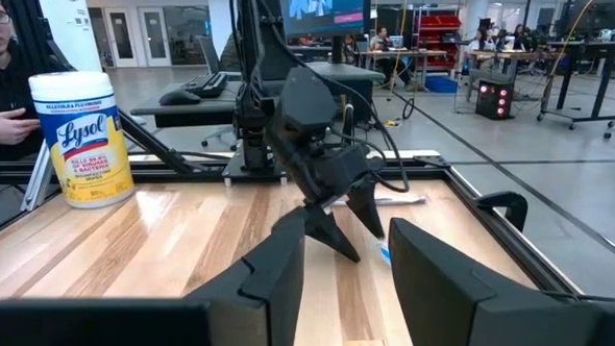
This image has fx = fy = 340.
* **the surface at x=541, y=289 depth value:** 0.37 m
* **estimated depth of the surface at x=574, y=289:** 0.35 m
* **real distance the surface at x=541, y=289 to the surface at x=574, y=289:** 0.03 m
* **the surface at x=427, y=101 distance from lens:** 5.42 m
* **the surface at x=212, y=209 range from camera:** 0.56 m
* **the surface at x=598, y=209 camera depth:** 2.20 m
* **the surface at x=440, y=88 distance to camera:** 5.81 m
